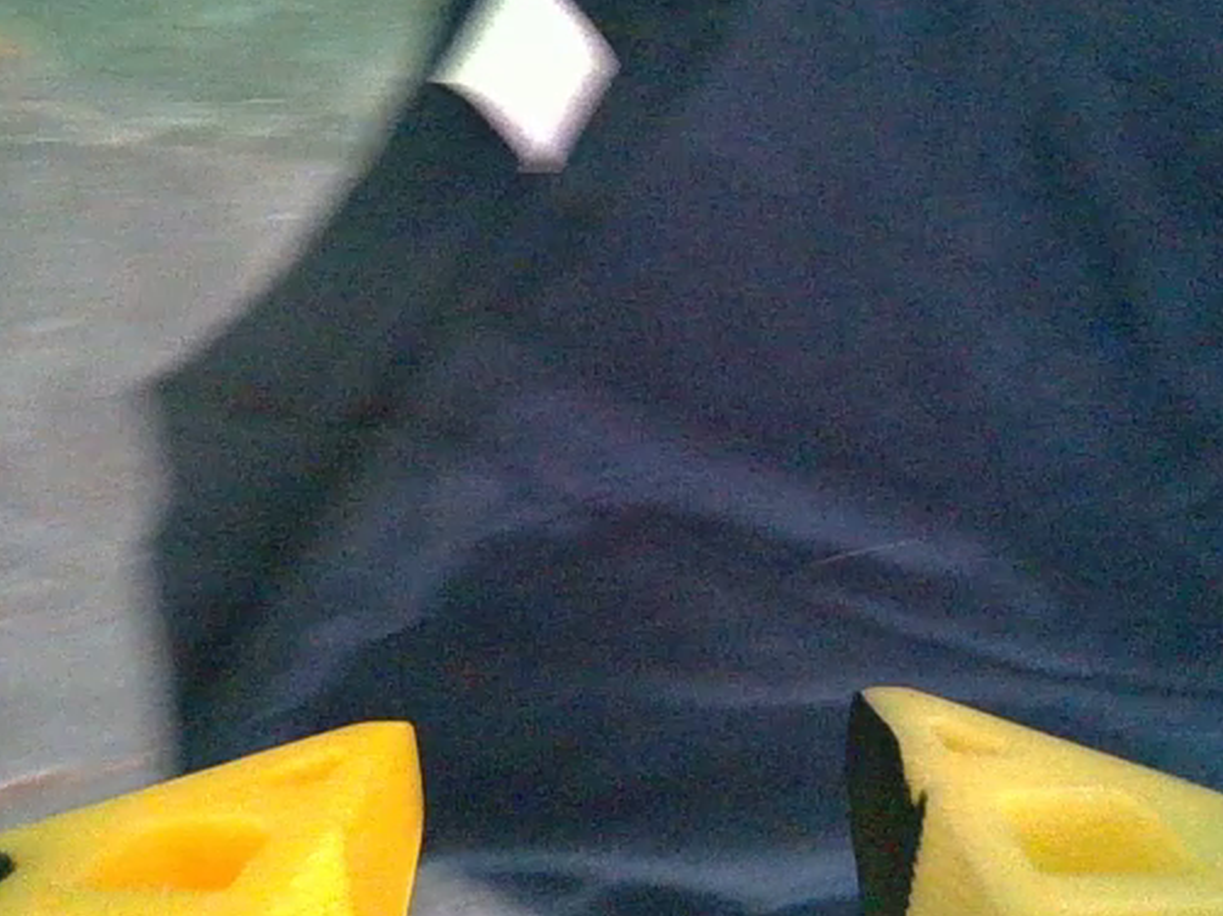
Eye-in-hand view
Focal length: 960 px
- Does the small white label at (529, 62) measure wider than 7 cm across? Return a boolean.
- false
- How far is the small white label at (529, 62) from where the picture was taken? Round it.
- 19 cm
